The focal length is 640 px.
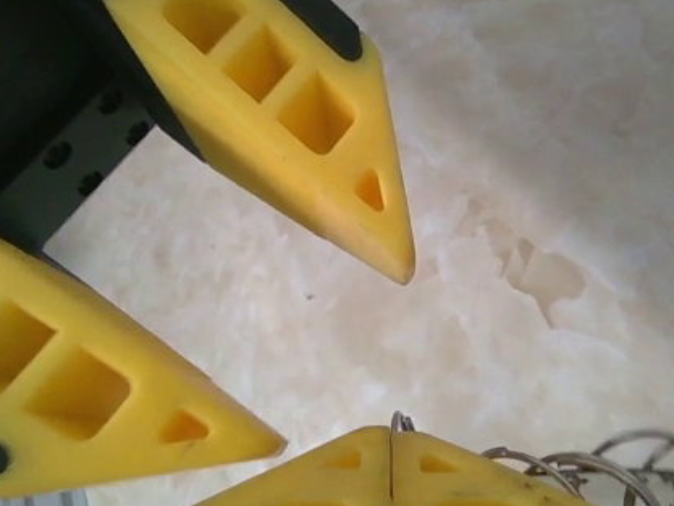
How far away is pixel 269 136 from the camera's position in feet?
0.323

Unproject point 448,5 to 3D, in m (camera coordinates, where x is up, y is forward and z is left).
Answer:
(0.151, 0.377, -0.068)

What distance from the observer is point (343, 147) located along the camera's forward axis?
101mm

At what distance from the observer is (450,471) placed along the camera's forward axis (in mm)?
78

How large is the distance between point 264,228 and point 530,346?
0.182 m

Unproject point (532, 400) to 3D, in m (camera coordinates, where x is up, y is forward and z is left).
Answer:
(-0.061, 0.261, -0.081)

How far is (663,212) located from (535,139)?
74 millimetres

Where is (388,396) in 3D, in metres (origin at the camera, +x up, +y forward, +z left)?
(-0.067, 0.298, -0.024)

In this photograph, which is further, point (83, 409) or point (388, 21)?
point (388, 21)

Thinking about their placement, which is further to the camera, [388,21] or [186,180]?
[186,180]

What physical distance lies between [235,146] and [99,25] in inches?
1.18

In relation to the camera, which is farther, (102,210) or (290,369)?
(102,210)

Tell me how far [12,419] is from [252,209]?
0.316 metres

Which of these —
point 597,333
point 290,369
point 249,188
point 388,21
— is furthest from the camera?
point 388,21

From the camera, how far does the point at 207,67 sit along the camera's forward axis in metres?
0.098

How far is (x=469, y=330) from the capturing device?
0.947 ft

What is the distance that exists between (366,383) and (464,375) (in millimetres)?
51

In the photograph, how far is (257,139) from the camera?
99 mm

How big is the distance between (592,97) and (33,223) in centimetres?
25.7

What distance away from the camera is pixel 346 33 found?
0.103 meters

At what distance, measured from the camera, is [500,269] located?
0.291 meters

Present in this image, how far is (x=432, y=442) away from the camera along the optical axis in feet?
0.282

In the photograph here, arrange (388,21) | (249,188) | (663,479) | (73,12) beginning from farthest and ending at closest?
(388,21), (663,479), (249,188), (73,12)
